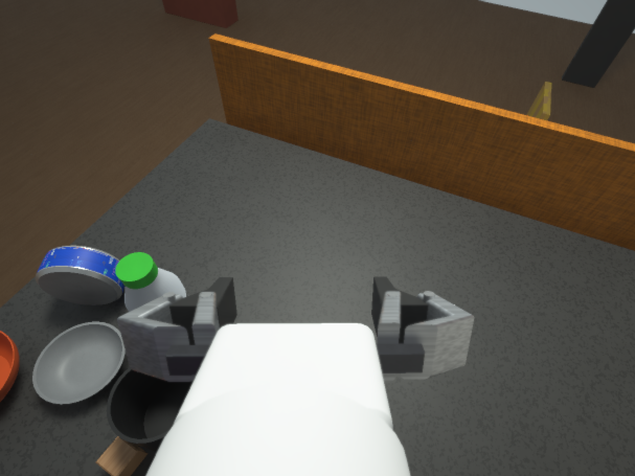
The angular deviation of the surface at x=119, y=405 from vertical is 0°.
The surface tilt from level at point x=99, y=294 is 90°.
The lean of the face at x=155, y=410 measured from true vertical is 90°.
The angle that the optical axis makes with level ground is 52°.
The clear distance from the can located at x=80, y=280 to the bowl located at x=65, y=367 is 3.1 centimeters.
